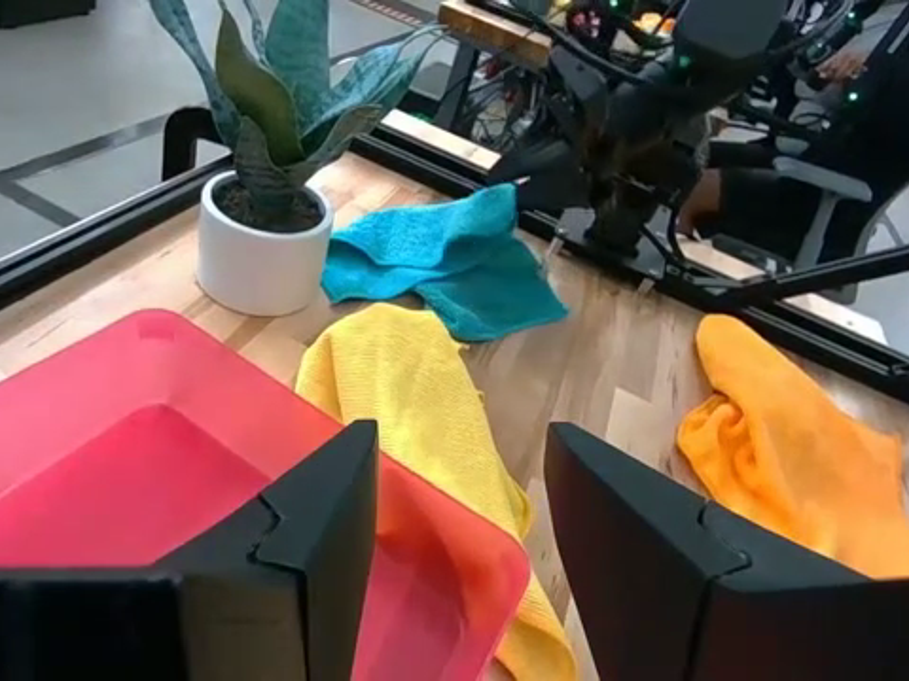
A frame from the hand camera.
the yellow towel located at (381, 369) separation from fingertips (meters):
0.266
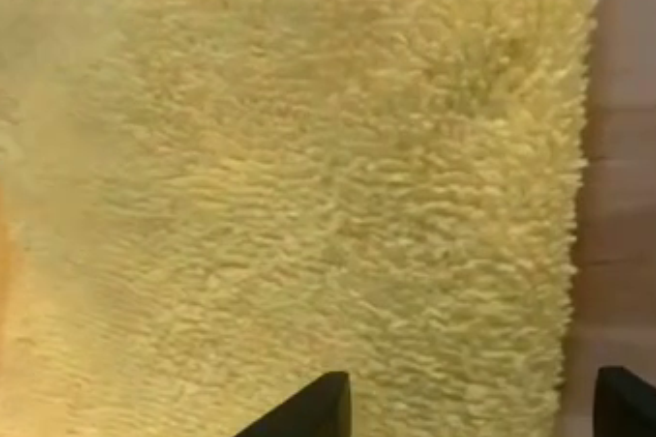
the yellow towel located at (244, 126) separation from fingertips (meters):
0.068
